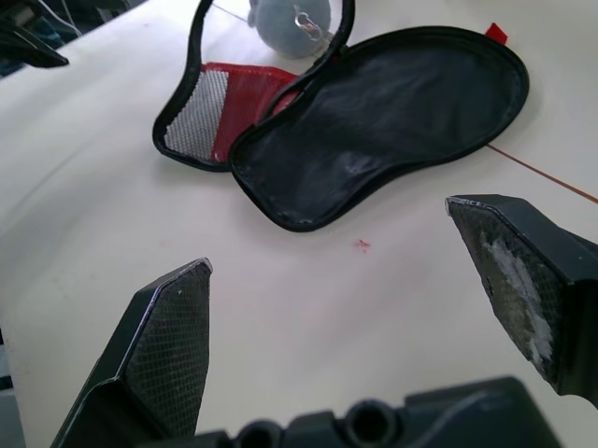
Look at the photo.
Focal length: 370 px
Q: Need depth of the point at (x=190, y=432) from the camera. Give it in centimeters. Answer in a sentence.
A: The point at (x=190, y=432) appears at a camera distance of 7.4 cm.
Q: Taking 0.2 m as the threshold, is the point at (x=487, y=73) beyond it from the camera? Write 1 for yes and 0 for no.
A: 1
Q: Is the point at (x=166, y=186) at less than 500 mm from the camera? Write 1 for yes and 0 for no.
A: 1
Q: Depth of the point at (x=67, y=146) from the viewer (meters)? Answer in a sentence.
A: From where the picture was taken, the point at (x=67, y=146) is about 0.397 m away.
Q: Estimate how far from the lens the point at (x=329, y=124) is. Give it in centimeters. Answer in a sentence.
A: The point at (x=329, y=124) has a depth from the camera of 32.1 cm.
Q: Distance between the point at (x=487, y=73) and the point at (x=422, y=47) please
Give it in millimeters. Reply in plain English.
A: Straight-line distance, the point at (x=487, y=73) to the point at (x=422, y=47): 66 mm.
